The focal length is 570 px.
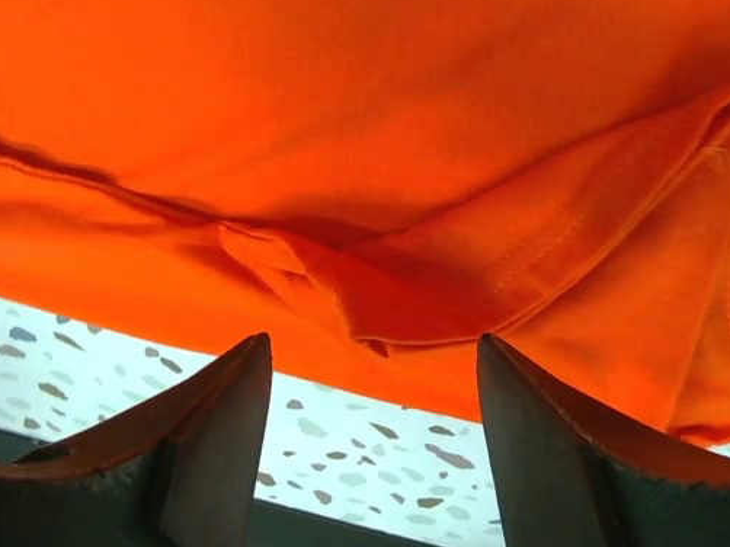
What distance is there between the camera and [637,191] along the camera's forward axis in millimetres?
154

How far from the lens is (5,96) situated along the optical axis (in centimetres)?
19.7

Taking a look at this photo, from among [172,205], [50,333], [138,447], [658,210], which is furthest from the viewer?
[50,333]

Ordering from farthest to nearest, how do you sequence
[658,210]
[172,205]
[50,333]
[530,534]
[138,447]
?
[50,333] > [172,205] > [658,210] > [530,534] > [138,447]

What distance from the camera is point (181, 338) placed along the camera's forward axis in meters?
0.272

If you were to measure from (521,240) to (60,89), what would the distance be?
160 millimetres

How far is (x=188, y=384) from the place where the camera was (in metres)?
0.107

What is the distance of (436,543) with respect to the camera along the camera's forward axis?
39.4 centimetres

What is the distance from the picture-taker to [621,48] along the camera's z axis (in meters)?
0.142

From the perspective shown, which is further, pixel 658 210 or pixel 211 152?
pixel 211 152

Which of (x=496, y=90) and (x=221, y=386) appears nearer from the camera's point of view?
(x=221, y=386)

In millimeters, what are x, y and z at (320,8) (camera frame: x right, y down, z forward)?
(-12, -72, 156)

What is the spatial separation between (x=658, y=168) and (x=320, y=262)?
109 millimetres

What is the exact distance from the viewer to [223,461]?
0.102 m

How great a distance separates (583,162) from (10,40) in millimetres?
181

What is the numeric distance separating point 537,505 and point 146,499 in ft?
0.198

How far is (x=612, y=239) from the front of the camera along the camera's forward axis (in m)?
0.163

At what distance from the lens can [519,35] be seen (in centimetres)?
14.8

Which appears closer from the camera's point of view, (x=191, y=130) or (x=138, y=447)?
(x=138, y=447)

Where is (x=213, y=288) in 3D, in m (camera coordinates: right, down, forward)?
(-0.062, 0.006, 0.234)

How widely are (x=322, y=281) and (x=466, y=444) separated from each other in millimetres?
151

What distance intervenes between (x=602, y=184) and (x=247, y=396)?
0.376 feet

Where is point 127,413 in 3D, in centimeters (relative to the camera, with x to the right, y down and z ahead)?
(-3.8, 2.3, 9.2)
